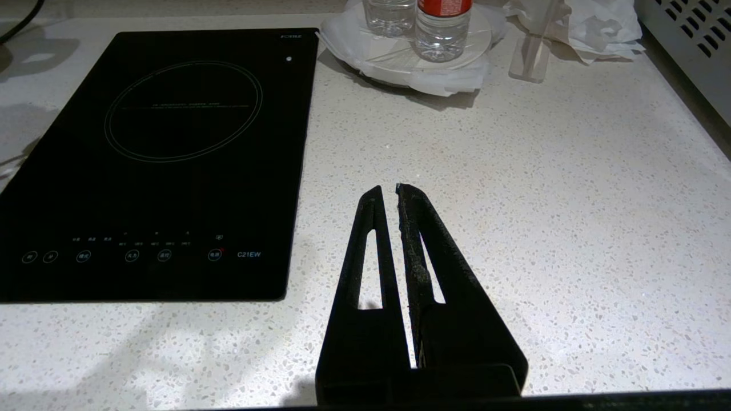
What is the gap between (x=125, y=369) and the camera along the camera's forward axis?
0.283 metres

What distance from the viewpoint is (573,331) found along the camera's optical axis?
0.295 metres

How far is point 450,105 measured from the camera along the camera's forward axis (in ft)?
1.479

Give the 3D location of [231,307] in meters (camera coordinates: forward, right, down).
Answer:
(0.309, -0.113, 0.084)

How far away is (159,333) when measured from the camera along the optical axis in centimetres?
29.7

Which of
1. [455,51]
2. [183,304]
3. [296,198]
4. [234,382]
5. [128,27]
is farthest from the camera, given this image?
[128,27]

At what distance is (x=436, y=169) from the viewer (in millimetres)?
394

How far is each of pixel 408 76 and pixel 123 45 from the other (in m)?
0.427

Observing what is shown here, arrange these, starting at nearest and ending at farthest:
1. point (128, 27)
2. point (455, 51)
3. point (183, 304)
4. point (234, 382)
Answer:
1. point (234, 382)
2. point (183, 304)
3. point (455, 51)
4. point (128, 27)

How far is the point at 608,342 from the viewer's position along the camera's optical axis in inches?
11.40

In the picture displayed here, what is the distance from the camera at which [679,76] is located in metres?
0.479

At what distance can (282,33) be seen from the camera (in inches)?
21.32

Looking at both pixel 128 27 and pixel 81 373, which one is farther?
pixel 128 27

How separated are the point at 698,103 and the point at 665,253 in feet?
0.817

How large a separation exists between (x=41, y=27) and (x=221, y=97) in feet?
1.214

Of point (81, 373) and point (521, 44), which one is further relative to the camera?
point (521, 44)

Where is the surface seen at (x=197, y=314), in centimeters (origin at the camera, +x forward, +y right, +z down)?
(30.6, -14.0, 8.9)

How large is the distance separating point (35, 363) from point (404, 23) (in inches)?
20.33

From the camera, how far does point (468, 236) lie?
0.346m

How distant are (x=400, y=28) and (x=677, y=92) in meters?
0.365

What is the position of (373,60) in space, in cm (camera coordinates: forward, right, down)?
(44.5, 1.1, -18.0)

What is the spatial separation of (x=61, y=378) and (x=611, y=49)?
2.287 ft
